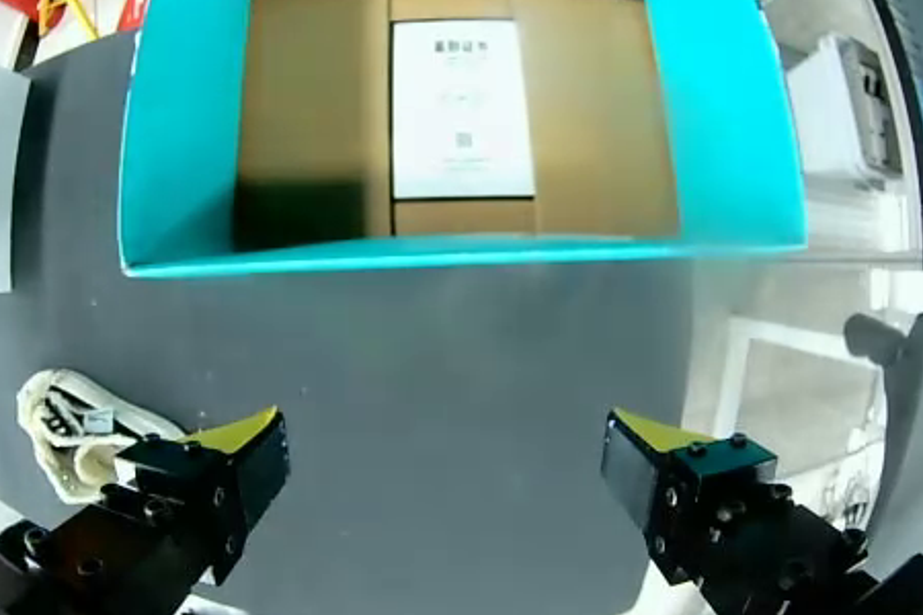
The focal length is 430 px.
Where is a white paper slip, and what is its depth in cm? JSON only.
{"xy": [458, 83], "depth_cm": 34.4}
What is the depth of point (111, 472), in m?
0.332
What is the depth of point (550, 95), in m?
0.342
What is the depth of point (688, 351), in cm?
35.2
